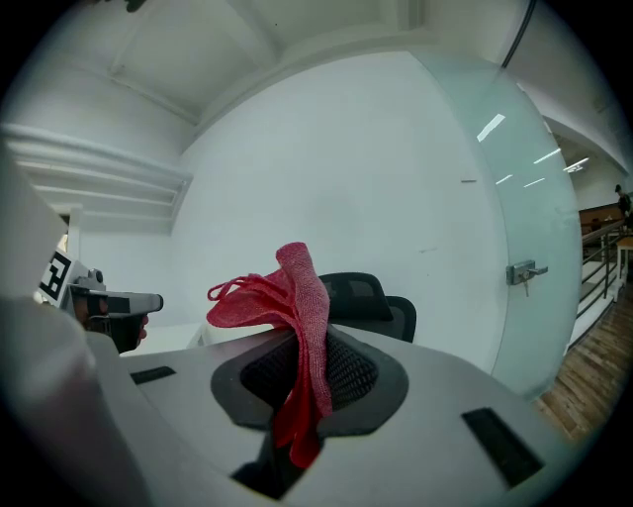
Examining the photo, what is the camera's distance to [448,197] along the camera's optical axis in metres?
0.50

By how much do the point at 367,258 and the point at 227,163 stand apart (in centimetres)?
112.3

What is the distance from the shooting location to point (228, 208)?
88.3 centimetres

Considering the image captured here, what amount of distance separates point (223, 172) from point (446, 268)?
4.734ft

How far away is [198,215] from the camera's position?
3.313 ft

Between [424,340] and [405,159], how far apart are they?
80.7cm

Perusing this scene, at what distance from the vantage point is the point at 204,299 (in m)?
0.99

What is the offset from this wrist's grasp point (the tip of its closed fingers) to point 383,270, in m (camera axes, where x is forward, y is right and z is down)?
(0.488, 0.287, 0.030)

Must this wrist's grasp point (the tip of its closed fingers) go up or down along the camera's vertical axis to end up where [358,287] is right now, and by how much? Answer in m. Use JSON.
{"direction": "down", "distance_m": 0.075}

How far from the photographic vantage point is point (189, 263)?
41.74 inches

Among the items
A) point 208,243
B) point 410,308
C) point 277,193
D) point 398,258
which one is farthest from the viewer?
point 208,243

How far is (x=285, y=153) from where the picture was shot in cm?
74.9

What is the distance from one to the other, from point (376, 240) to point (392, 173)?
30.8cm

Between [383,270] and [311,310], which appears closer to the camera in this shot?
[311,310]

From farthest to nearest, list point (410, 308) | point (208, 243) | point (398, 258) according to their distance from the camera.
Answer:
point (208, 243), point (398, 258), point (410, 308)

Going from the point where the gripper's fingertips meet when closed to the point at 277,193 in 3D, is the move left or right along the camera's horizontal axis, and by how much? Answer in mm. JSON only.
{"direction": "left", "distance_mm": 204}

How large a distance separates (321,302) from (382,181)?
26.25 inches

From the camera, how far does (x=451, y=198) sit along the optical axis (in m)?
0.49

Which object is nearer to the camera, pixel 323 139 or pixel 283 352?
pixel 283 352

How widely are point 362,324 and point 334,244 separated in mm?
352

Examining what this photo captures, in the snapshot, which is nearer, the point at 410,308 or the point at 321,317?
the point at 321,317

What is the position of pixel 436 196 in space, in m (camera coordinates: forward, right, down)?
(0.515, 0.511, -0.232)

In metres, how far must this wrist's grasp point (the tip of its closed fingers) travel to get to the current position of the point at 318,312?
0.02

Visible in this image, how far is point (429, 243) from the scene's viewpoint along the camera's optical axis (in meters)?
0.53

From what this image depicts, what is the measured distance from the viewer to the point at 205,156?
1.01 m

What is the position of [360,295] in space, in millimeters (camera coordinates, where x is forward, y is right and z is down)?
(497, 153, 155)

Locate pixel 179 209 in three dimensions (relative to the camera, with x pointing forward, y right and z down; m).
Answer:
(1.137, -1.349, -0.409)
